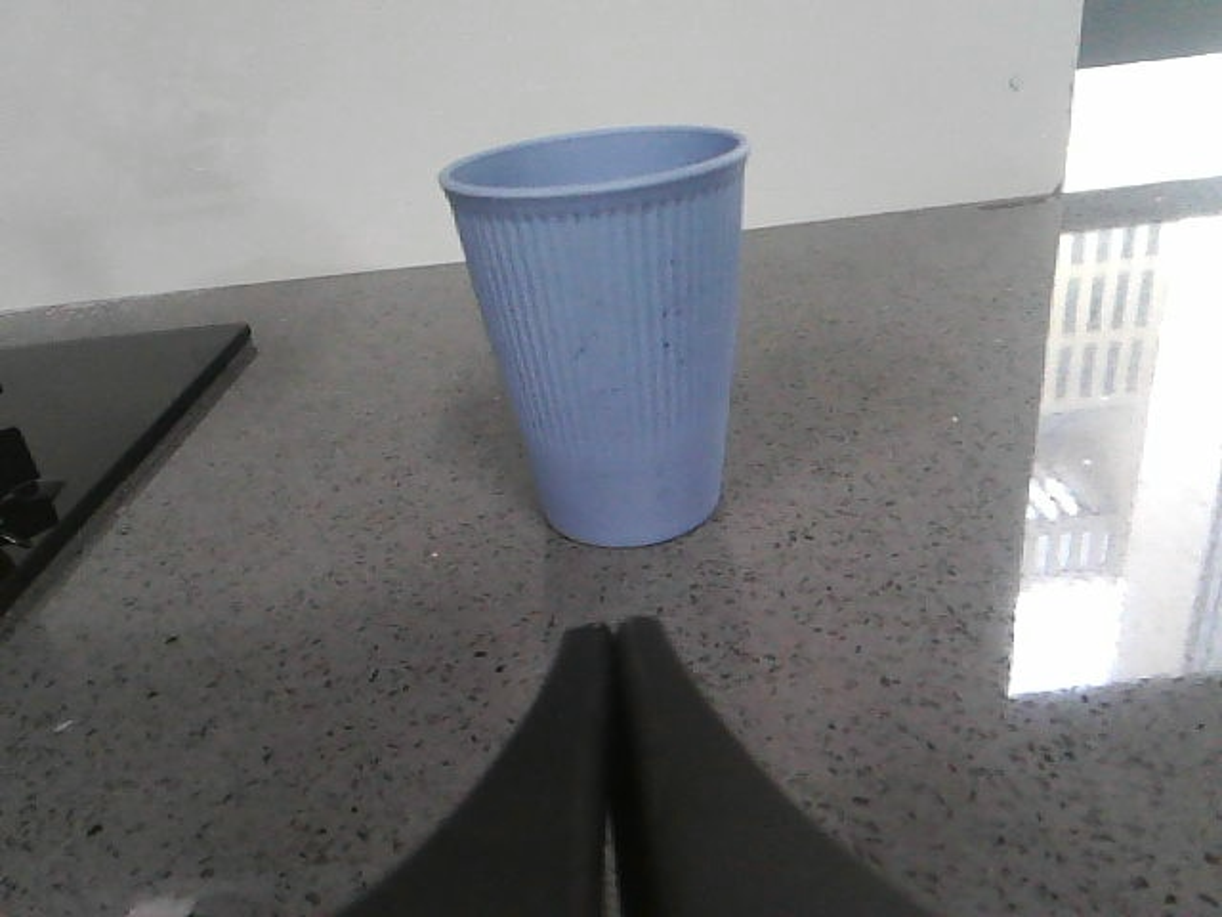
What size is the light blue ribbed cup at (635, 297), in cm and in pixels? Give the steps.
Physical size ≈ 12.2 cm
Edge pixels: (584, 133), (704, 517)
Apparent size = sqrt((704 - 584)^2 + (517 - 133)^2) = 402 px
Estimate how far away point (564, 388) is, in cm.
24.6
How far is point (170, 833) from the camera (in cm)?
19.7
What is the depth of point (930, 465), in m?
0.30
